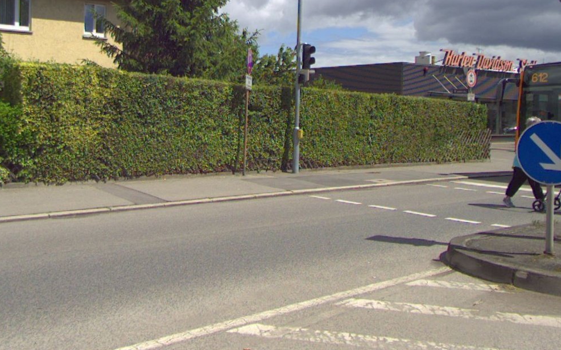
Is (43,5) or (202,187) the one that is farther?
(43,5)

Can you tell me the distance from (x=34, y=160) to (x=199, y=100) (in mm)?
3951

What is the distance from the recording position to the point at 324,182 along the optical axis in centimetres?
1232

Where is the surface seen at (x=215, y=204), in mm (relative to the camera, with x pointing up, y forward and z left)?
(-473, 9244, 1067)

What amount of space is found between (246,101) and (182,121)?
2080 mm

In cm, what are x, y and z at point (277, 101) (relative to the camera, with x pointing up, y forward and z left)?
(177, 1409, 9)

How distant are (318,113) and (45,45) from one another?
13.3m

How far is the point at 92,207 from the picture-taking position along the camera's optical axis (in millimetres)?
8463

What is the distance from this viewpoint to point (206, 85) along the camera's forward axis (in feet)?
40.9

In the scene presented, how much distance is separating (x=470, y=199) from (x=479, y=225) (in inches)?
104

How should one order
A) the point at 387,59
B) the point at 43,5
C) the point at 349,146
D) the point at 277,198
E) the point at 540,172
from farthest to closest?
the point at 387,59
the point at 43,5
the point at 349,146
the point at 277,198
the point at 540,172

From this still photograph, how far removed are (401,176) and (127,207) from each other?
7.57 metres

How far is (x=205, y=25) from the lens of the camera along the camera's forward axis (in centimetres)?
1597

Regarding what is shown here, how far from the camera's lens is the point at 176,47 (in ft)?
50.2

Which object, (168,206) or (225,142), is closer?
(168,206)

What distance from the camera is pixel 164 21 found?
1480 centimetres

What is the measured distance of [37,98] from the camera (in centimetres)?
966

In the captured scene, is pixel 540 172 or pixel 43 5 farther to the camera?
pixel 43 5

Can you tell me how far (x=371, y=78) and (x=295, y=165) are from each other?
1949 cm

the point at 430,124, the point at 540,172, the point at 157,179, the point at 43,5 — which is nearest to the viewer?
the point at 540,172

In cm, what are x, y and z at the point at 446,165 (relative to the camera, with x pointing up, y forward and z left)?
(33, 1755, -474)

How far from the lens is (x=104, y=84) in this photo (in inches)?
415

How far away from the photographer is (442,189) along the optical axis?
12.3 m
